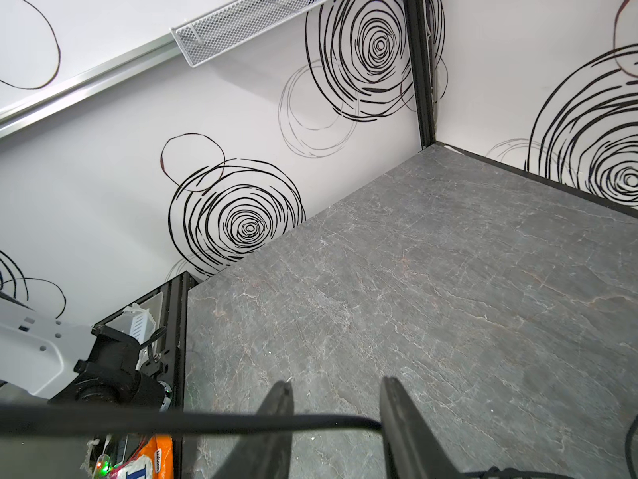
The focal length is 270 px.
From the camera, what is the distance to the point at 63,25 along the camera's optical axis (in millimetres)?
434

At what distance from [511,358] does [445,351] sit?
7.2 cm

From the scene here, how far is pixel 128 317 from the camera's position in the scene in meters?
0.635

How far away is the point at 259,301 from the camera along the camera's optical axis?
52.6 cm

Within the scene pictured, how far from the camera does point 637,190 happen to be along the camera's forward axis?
1.244 ft

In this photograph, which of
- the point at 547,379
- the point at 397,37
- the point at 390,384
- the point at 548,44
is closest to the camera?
the point at 390,384

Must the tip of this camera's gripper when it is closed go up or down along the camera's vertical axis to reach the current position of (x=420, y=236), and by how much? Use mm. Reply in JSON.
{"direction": "up", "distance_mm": 56}

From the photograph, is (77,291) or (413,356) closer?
(413,356)

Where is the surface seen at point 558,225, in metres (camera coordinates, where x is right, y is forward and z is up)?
(0.374, 0.394, 0.020)

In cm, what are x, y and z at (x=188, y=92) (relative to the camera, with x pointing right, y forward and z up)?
(-24.9, 52.8, 26.4)

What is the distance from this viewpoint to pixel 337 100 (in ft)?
2.061

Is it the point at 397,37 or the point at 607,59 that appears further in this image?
the point at 397,37

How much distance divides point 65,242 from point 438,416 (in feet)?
2.390

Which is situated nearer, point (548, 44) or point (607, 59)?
point (607, 59)

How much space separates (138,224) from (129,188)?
0.076m

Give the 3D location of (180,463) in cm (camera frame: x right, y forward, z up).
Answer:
(-17.9, 36.3, -27.5)

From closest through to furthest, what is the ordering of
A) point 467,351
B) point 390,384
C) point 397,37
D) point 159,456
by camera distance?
1. point 390,384
2. point 467,351
3. point 159,456
4. point 397,37

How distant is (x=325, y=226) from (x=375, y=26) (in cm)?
42.8

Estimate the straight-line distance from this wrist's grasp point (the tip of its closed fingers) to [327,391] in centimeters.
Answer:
29.7

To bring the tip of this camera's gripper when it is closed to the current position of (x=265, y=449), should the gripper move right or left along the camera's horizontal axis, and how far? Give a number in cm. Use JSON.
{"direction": "left", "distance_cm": 1.7}

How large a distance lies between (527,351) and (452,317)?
88 mm

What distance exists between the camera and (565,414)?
25.1 centimetres

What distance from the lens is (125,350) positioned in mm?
377

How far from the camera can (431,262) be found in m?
0.435

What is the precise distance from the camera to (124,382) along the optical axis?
0.359 metres

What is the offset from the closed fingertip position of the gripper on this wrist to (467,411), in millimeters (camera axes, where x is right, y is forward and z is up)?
(159, 189, -126)

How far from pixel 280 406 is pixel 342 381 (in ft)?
1.028
